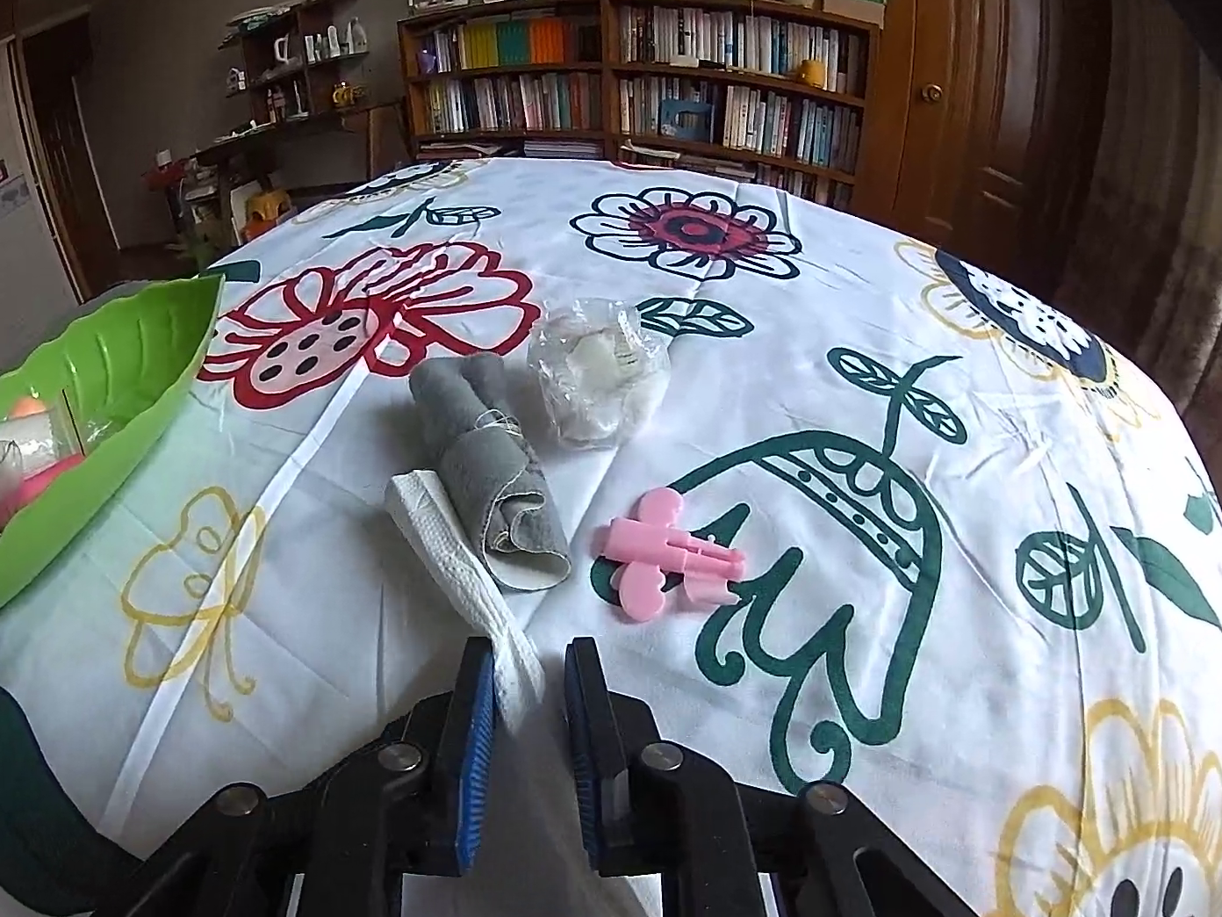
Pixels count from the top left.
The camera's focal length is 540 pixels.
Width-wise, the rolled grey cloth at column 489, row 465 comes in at 1.0 inches.
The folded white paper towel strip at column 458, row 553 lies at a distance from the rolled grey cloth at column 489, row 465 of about 1.0 inches.
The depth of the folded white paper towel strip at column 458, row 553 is 5.4 inches.
